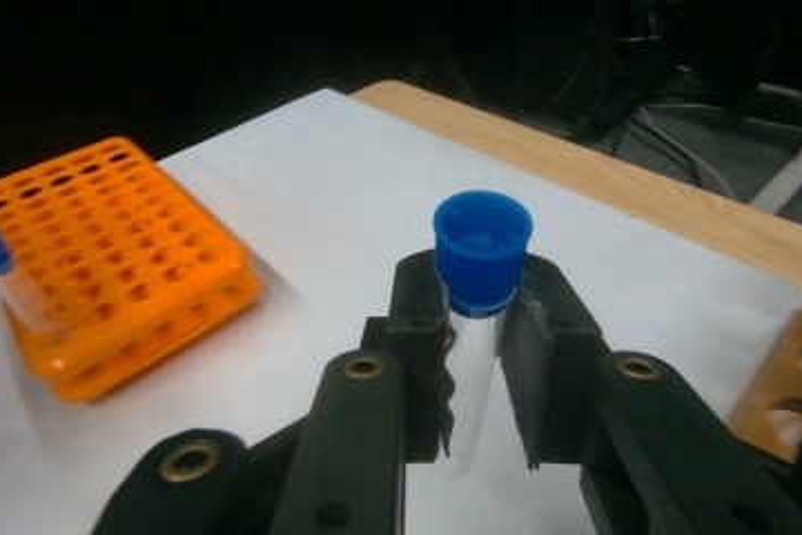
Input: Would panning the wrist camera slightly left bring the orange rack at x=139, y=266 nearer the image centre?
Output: yes
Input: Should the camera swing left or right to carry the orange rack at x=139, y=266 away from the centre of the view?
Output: right
